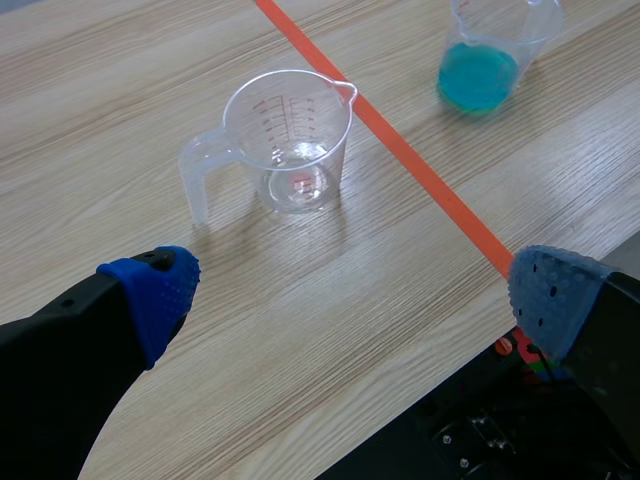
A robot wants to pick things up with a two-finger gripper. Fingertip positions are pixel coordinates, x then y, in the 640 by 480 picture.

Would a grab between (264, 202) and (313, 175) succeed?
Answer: No

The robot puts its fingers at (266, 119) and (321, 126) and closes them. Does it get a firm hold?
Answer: No

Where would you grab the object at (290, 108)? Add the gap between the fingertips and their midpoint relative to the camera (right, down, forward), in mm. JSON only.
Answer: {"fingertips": [[266, 211], [273, 162]], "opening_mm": 44, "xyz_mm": [-40, -46, 294]}

